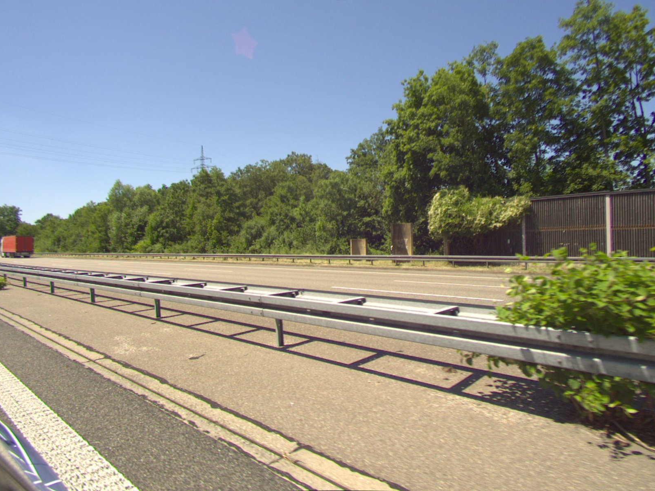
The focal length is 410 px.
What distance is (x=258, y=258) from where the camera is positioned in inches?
1400

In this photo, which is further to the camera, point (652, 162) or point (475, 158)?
point (475, 158)

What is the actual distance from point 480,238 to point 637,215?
777 cm

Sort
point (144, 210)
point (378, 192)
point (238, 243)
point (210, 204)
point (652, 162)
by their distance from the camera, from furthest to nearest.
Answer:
point (144, 210), point (210, 204), point (238, 243), point (378, 192), point (652, 162)

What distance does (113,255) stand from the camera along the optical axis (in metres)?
58.9

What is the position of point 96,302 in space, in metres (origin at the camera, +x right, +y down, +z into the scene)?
(-6.27, 1.52, 11.40)

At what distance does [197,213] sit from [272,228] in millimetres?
11631

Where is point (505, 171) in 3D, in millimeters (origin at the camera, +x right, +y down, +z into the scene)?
(11467, -4630, 25881)

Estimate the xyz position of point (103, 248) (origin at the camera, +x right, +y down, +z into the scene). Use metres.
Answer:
(-37.40, 0.49, 69.99)

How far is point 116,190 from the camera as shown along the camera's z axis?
6395 centimetres

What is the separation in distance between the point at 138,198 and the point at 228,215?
17978mm

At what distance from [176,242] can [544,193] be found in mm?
46023

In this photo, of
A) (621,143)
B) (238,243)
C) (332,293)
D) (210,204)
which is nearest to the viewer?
(332,293)

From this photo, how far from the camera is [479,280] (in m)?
16.9

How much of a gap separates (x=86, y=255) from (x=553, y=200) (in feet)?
225

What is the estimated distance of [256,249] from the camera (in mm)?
40374

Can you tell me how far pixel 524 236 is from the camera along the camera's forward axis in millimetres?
22276

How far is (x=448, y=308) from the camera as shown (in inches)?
347

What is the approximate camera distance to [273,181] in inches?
2862

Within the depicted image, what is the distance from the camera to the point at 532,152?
83.7 ft

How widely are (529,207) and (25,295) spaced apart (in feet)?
74.8

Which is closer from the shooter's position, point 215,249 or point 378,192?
point 378,192

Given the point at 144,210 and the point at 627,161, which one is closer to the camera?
the point at 627,161
